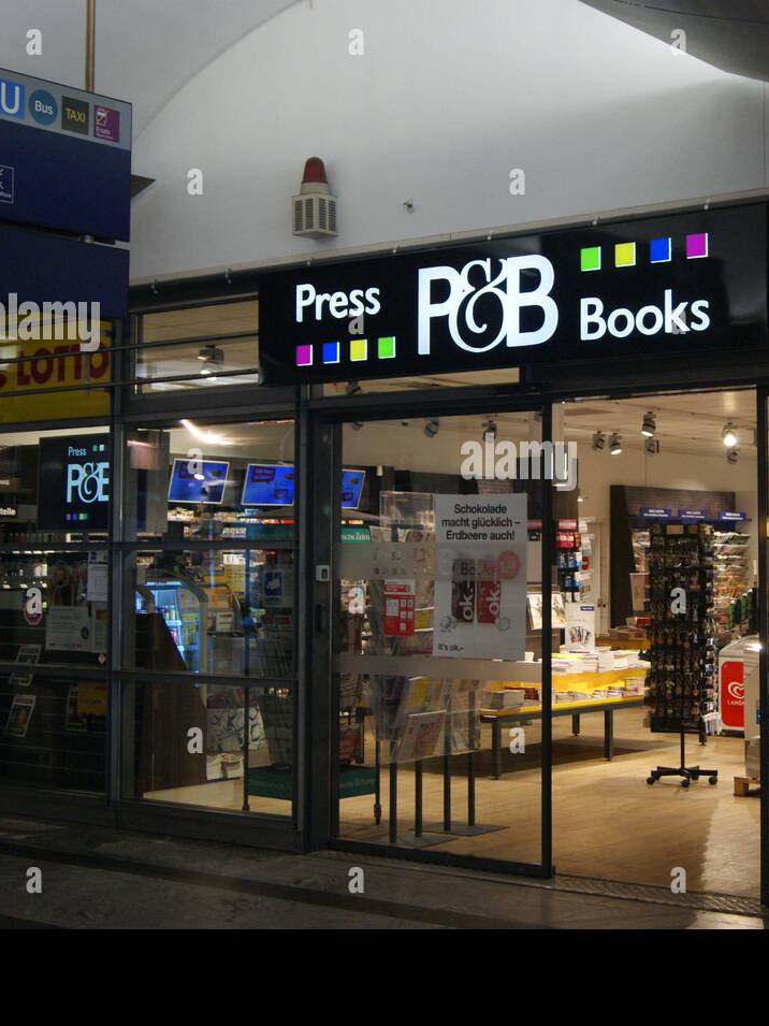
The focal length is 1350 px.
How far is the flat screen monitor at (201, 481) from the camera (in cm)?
779.7
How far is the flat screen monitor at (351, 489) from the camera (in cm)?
735.2
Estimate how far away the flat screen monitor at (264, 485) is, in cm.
752.7
